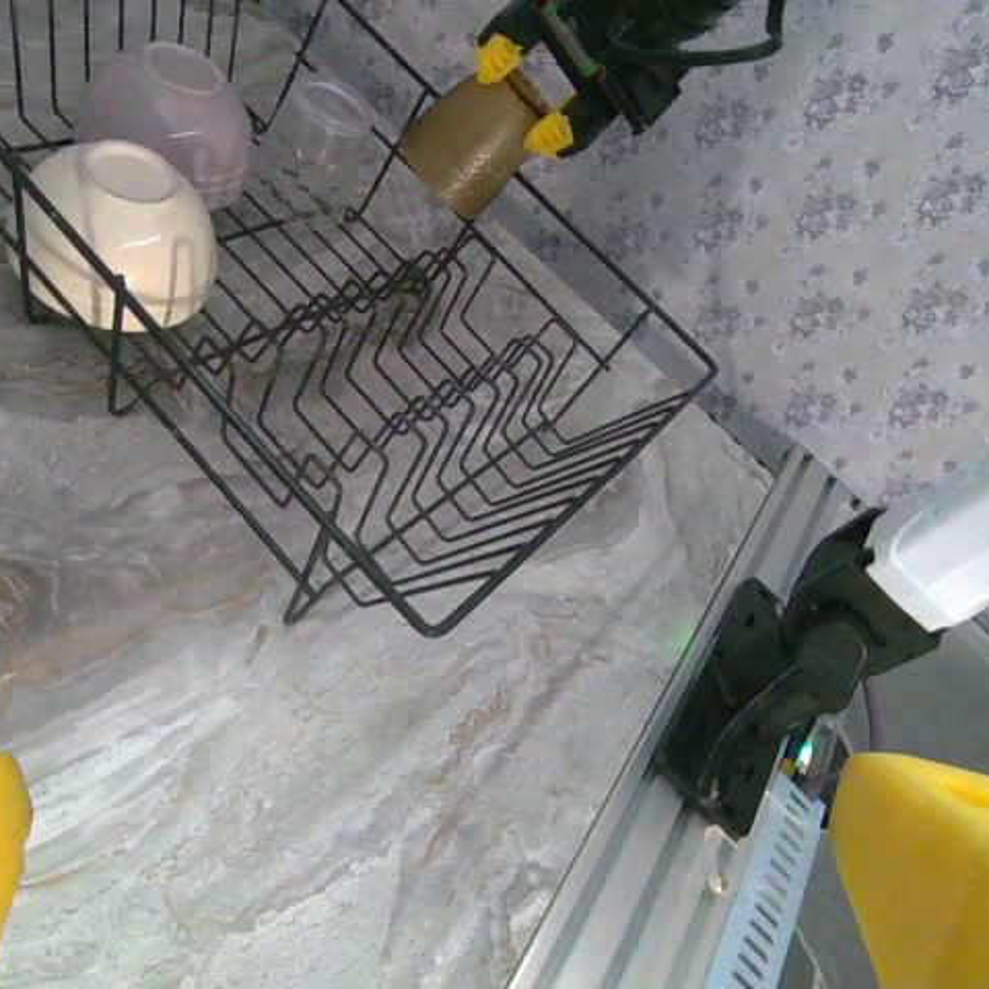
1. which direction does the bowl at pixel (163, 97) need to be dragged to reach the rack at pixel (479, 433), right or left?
right
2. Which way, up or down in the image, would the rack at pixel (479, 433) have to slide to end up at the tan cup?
up
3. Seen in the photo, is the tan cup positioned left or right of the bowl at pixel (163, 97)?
right
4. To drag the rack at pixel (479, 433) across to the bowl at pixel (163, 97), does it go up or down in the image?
up
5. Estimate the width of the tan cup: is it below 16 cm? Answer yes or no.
yes
